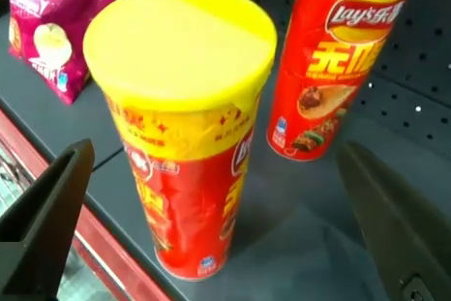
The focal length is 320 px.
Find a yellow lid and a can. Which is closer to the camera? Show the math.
Yellow lid: pixel (180, 40), depth ≈ 11.0 cm
Can: pixel (337, 36), depth ≈ 21.9 cm
Depths: 11.0 < 21.9
Answer: yellow lid
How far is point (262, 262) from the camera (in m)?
0.271
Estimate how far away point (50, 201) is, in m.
0.088
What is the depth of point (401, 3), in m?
0.196
